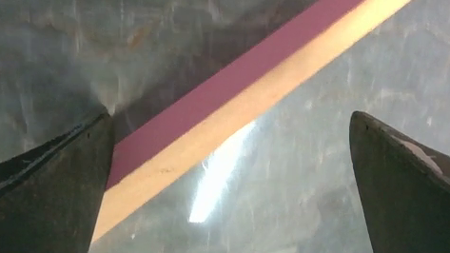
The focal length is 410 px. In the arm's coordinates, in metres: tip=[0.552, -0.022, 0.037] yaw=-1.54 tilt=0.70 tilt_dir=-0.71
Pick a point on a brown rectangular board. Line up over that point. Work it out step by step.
Brown rectangular board: at (181, 135)
Where the gripper would land: (223, 116)
Error right in the image: about -0.016 m
Error up in the image: about -0.004 m
Image right, in the arm's axes = (cos(yaw), sin(yaw)) = (cos(-1.54), sin(-1.54)) = (0.031, -1.000)
Image up, in the arm's axes = (-sin(yaw), cos(yaw)) = (1.000, 0.031)
Move = error right * image right + error up * image up = -0.016 * (0.031, -1.000) + (-0.004) * (1.000, 0.031) = (-0.004, 0.016) m
Target = tip + move = (0.552, -0.022) + (-0.004, 0.016) = (0.548, -0.006) m
Distance to move = sqrt((-0.004)^2 + 0.016^2) = 0.016 m
Already lined up (within 0.02 m)? 0.016 < 0.02, so yes
